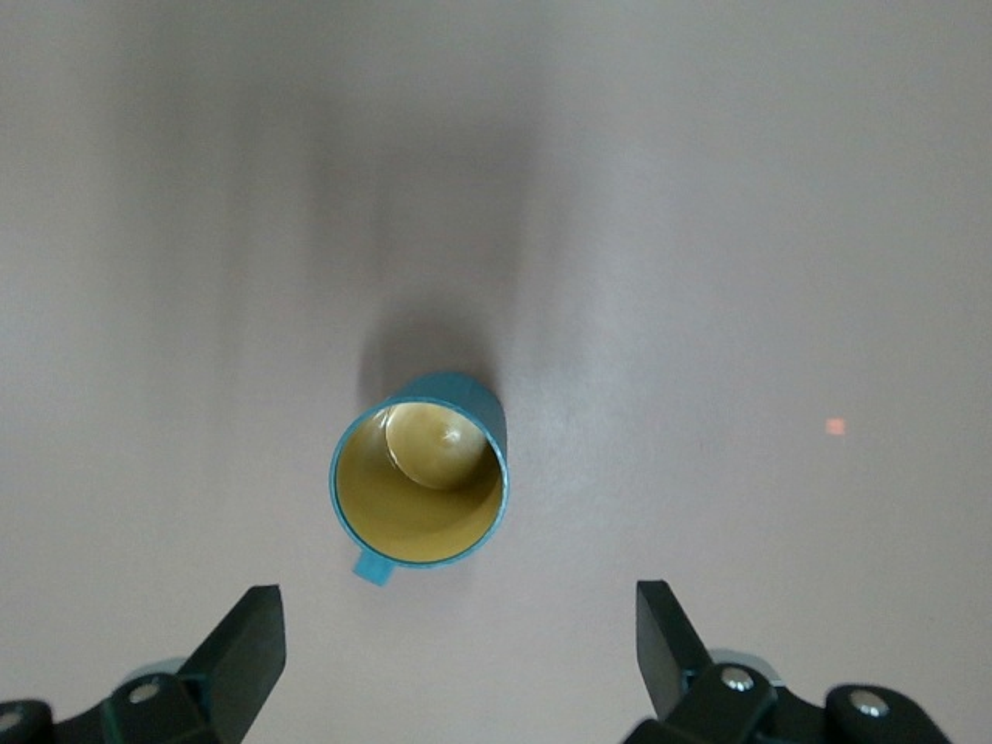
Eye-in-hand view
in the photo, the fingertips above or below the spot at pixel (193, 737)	Above
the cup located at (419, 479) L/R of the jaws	Left
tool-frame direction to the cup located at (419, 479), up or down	Down
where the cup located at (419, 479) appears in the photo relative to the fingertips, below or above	Above
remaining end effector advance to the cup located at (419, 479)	19.2 cm
